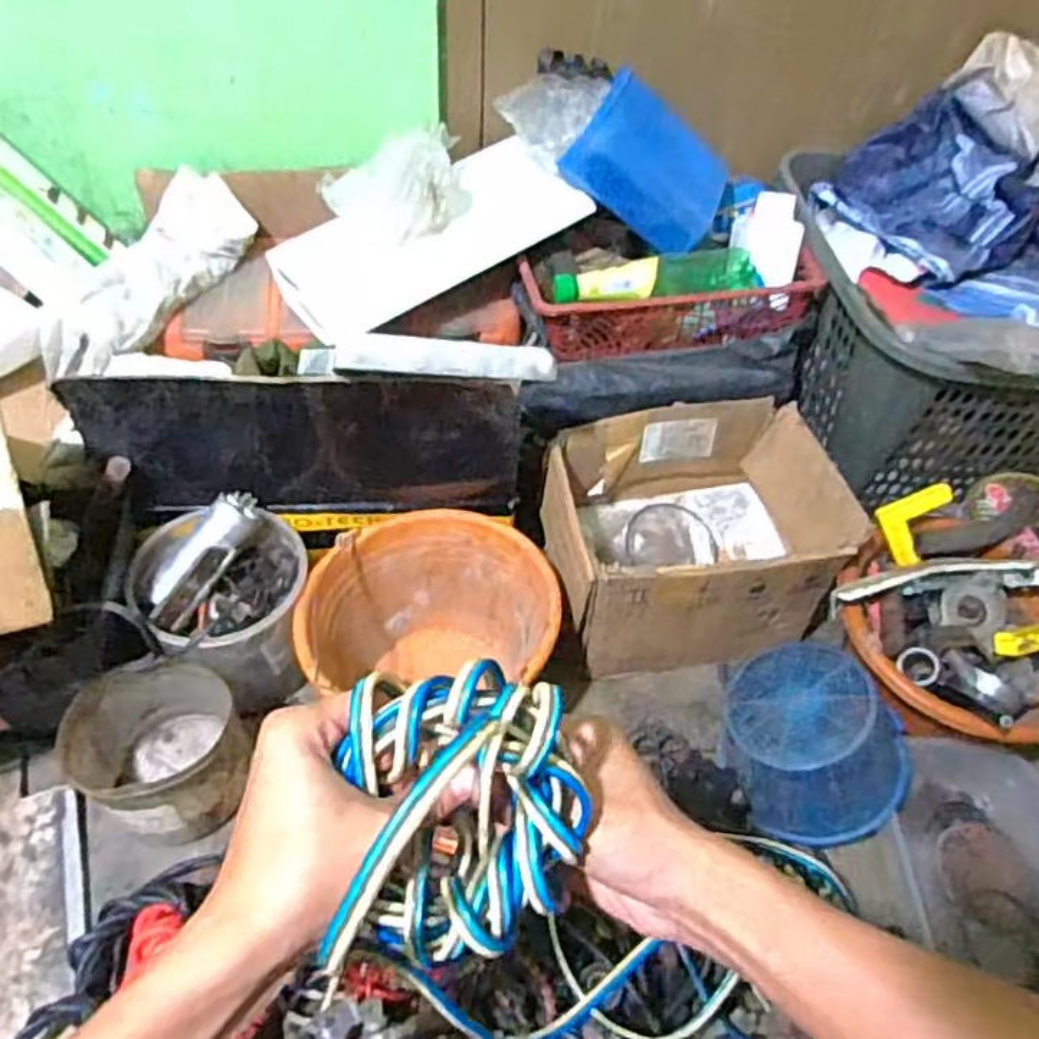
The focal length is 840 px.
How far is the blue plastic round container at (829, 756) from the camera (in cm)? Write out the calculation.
Opposite edges: (816, 641), (816, 848)
True size ≈ 20.6 cm
Size in the image = 848 - 641 = 207 px
Depth = focal length * true size / size in the image = 840 * 20.6 / 207 = 83.6 cm
